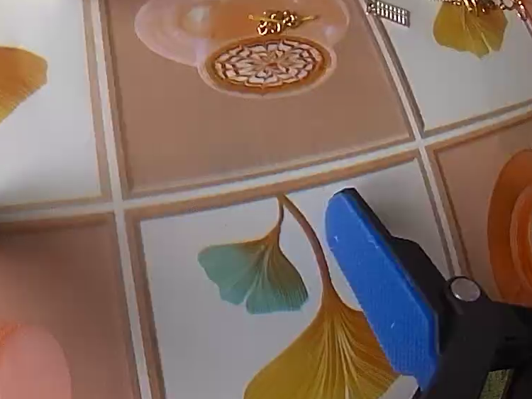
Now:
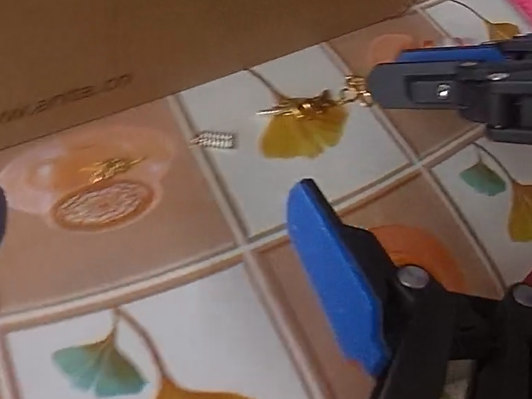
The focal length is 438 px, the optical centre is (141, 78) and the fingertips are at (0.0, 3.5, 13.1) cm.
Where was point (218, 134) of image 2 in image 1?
[392, 7]
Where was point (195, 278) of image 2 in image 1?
[369, 170]
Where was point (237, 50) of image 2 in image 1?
out of view
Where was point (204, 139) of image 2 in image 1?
[379, 9]
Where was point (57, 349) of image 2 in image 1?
[206, 246]
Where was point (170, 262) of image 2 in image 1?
[344, 146]
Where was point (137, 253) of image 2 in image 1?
[308, 129]
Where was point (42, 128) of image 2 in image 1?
out of view
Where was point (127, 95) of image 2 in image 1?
out of view
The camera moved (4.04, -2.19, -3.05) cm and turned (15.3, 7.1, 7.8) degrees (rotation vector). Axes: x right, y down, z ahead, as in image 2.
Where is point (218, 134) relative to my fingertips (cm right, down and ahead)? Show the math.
Same point in image 1: (392, 7)
Lens distortion: too large to triangulate
Estimated depth: about 18.9 cm
Right of the camera = (x - centre x) * depth / focal length = (218 - 141) * 18.9 / 438 = 3.3 cm
Down from the camera = (y - centre y) * depth / focal length = (134 - 78) * 18.9 / 438 = 2.4 cm
Offset = (right, down, depth) - fingertips = (3.3, 2.4, 18.9) - (0.0, 3.5, 13.1) = (3.3, -1.1, 5.8) cm
Is that point where the fingertips would close? no
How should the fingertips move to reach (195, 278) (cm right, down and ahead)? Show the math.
Same point in image 1: (369, 170)
Lens distortion: too large to triangulate
Estimated depth: about 14.4 cm
Right of the camera: about 1.9 cm
Down from the camera: about 7.1 cm
Offset = (right, down, depth) - fingertips = (1.9, 7.1, 14.4) - (0.0, 3.5, 13.1) = (1.9, 3.6, 1.3) cm
Is that point where the fingertips would close? no
